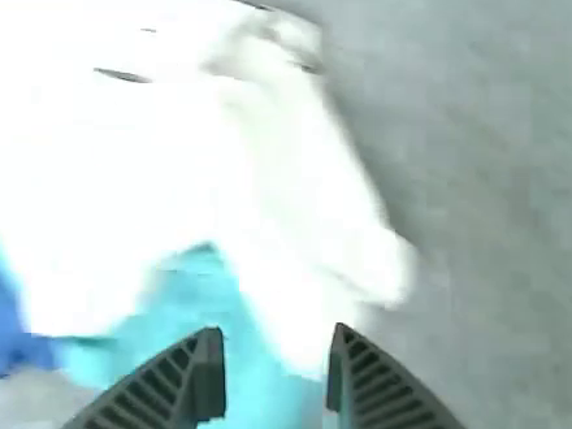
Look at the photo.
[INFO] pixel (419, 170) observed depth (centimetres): 28.3
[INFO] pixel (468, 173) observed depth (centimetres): 28.2
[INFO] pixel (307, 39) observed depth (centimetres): 28.3
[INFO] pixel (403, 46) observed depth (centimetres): 28.8
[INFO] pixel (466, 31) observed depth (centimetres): 28.9
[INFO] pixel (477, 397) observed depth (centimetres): 27.1
